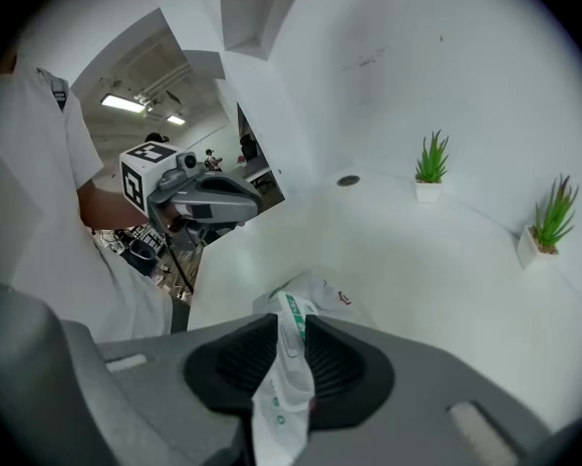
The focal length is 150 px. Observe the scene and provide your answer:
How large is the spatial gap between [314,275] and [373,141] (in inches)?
15.85

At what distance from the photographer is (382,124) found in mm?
294

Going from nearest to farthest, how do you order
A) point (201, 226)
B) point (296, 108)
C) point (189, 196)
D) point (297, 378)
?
point (297, 378), point (189, 196), point (201, 226), point (296, 108)

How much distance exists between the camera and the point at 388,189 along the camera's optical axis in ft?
1.06

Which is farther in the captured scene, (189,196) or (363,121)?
(363,121)

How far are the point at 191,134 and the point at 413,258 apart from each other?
635.2 centimetres

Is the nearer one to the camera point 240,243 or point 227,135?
point 240,243

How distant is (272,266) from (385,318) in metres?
0.21

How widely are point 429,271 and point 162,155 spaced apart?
398 mm

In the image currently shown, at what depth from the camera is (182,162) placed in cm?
16.2

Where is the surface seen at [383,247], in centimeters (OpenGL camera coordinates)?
(15.1, -2.3, -22.3)

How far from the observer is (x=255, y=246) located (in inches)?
14.53

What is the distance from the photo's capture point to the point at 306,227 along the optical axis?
344 millimetres

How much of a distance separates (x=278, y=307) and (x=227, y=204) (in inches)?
5.29

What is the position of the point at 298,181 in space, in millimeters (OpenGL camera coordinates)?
(47, 325, -927)

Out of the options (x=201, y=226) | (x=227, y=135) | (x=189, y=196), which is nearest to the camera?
(x=189, y=196)

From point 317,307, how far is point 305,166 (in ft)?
2.90

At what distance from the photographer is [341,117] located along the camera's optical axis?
0.41 metres

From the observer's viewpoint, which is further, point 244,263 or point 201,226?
point 244,263

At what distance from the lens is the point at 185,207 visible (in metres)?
0.15

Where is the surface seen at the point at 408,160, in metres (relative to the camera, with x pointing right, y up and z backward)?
(0.274, 0.173, -0.285)

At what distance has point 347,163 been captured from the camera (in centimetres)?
54.0

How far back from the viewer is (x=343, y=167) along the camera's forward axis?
0.58 metres
